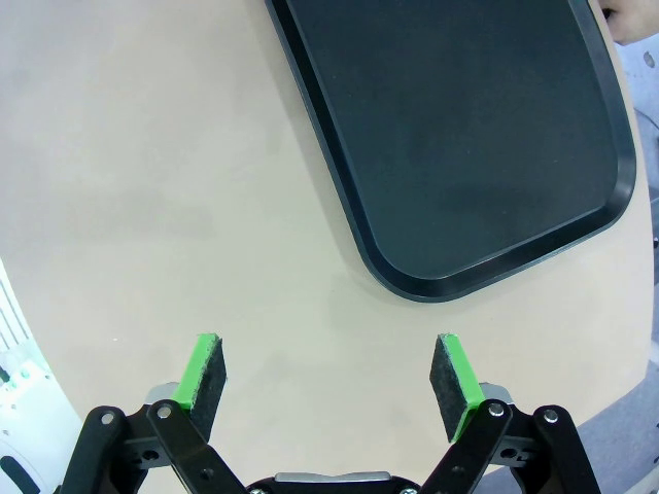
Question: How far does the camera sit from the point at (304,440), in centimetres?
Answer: 29.6

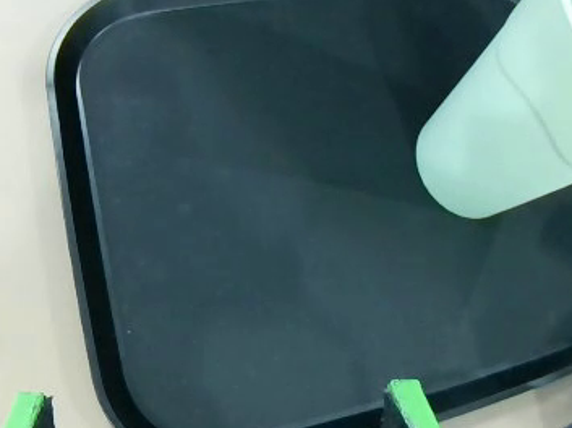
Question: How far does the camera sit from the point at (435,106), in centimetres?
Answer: 34.1

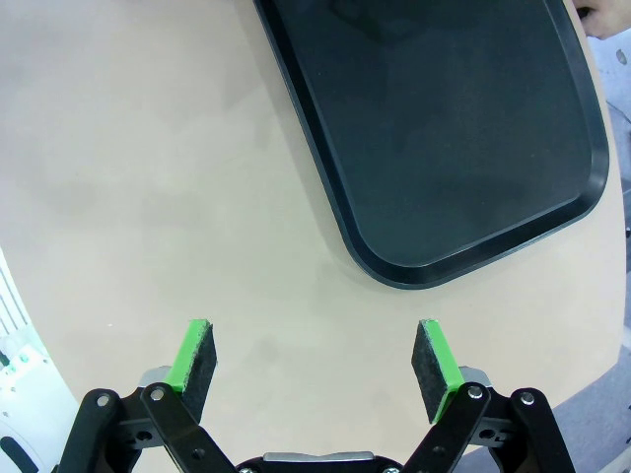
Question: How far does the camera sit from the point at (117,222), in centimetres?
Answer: 24.6

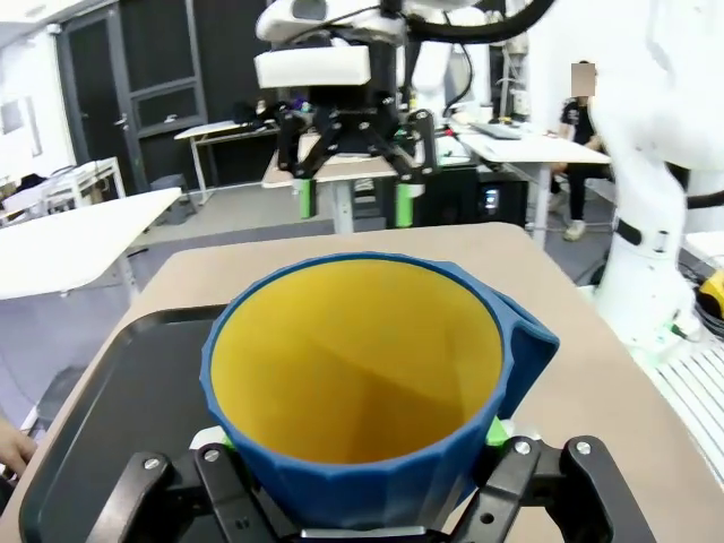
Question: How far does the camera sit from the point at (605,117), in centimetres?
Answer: 48.3

